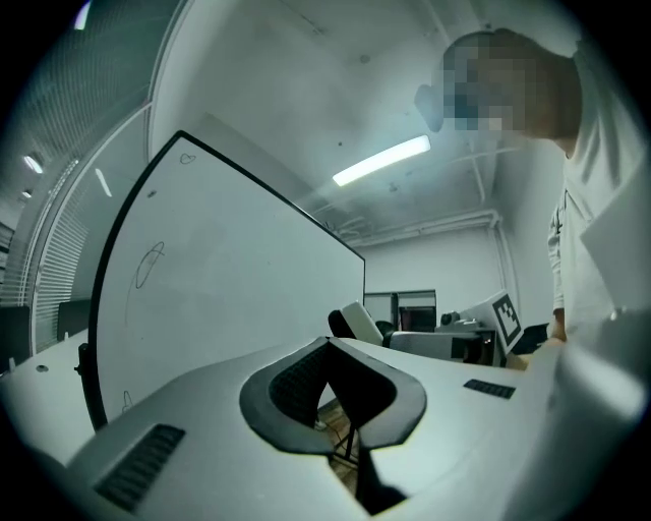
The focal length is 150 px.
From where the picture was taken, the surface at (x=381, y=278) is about 9.7 feet away.
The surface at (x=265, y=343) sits 1.4 feet from the camera.
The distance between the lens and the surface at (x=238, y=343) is 1.2 feet.
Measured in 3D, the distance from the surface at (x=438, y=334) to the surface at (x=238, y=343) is 1.5 feet.
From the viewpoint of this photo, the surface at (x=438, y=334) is 0.4 feet away.
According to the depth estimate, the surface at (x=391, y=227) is 9.4 feet from the camera.
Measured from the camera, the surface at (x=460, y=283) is 6.7 feet away.
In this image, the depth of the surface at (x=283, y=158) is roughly 7.7 feet.
